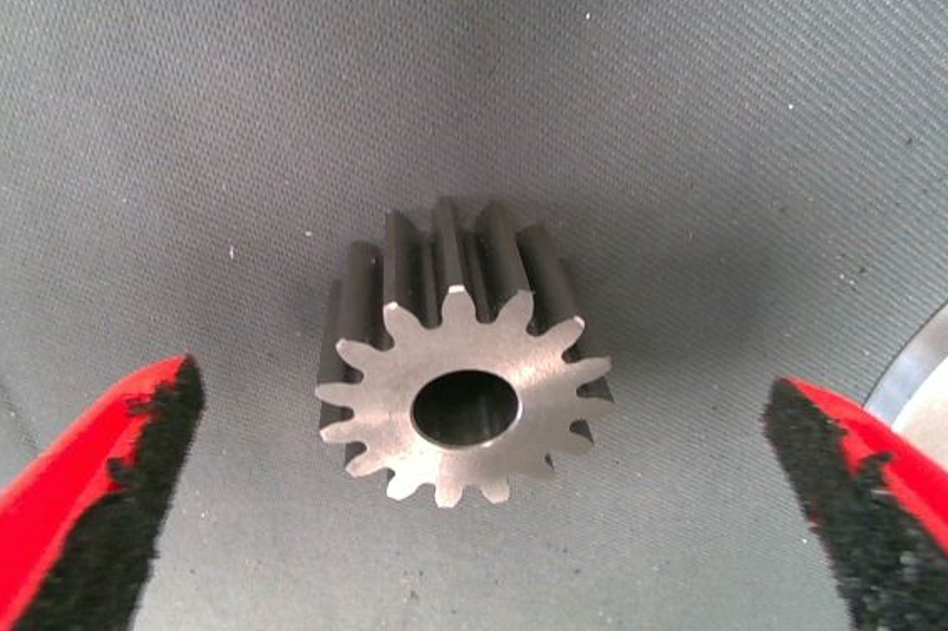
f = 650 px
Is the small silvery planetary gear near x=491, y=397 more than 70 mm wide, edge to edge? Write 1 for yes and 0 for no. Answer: 0
